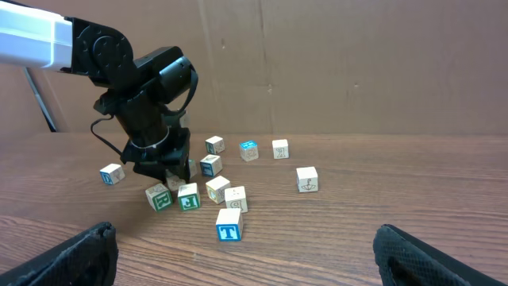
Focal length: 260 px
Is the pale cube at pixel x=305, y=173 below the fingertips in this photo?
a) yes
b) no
b
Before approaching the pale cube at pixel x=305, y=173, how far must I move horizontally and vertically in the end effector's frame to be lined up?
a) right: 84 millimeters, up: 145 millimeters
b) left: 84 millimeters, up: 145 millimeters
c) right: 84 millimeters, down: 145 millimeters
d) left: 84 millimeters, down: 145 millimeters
c
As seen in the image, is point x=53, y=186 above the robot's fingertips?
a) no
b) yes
b
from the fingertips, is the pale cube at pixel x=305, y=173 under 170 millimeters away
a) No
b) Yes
a
